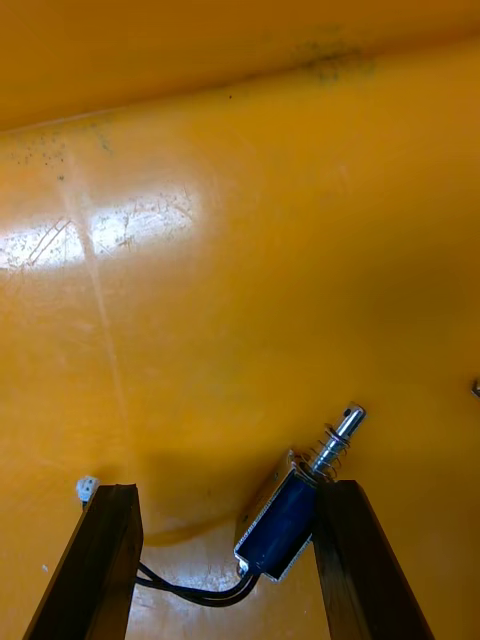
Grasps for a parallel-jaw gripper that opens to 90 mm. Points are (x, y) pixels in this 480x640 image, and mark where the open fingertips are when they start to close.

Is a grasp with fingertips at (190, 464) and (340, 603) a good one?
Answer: Yes

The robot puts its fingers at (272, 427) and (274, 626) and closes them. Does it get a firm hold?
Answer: No

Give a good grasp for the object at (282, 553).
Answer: [[221, 485], [331, 564]]

